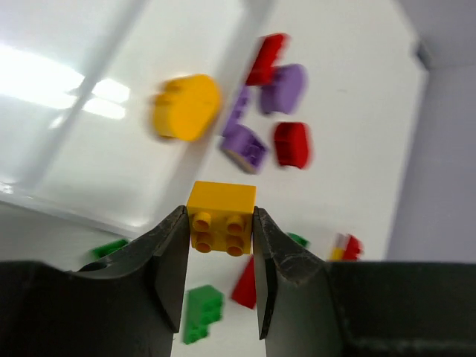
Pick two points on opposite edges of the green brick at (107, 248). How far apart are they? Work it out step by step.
Actual size ~ 3.0 cm
Edges: (93, 255), (126, 240)
Size in pixels = sqrt((126 - 93)**2 + (255 - 240)**2) = 36 px
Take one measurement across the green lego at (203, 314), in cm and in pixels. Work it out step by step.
Actual size ~ 6.3 cm
Edges: (201, 338), (206, 286)
Size in pixels = sqrt((206 - 201)**2 + (338 - 286)**2) = 52 px
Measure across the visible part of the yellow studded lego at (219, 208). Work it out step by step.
Actual size ~ 3.4 cm
Edges: (216, 250), (222, 183)
Size in pixels = sqrt((222 - 216)**2 + (250 - 183)**2) = 67 px
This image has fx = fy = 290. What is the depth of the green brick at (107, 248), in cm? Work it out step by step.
Distance from the camera = focal length * actual size / size in pixels = 290 * 3.0 / 36 = 24.2 cm
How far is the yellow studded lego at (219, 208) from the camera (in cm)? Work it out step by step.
Distance from the camera = focal length * actual size / size in pixels = 290 * 3.4 / 67 = 14.7 cm
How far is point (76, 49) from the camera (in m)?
0.21
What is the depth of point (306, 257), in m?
0.08
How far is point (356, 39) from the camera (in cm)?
48.6
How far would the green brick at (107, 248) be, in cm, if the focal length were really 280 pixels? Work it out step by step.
Distance from the camera = focal length * actual size / size in pixels = 280 * 3.0 / 36 = 23.3 cm
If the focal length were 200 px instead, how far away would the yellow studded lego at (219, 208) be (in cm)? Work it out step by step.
Distance from the camera = focal length * actual size / size in pixels = 200 * 3.4 / 67 = 10.1 cm
